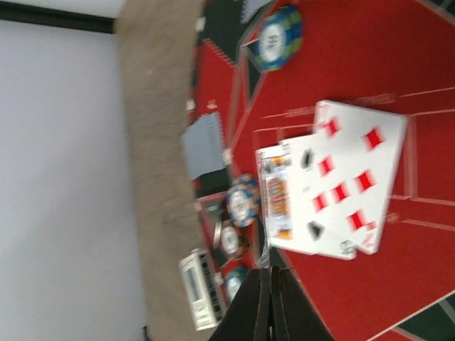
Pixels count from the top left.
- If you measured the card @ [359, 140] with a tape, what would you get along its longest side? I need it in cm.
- 8.4 cm end to end.
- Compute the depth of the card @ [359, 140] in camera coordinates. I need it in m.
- It's 0.195 m away.
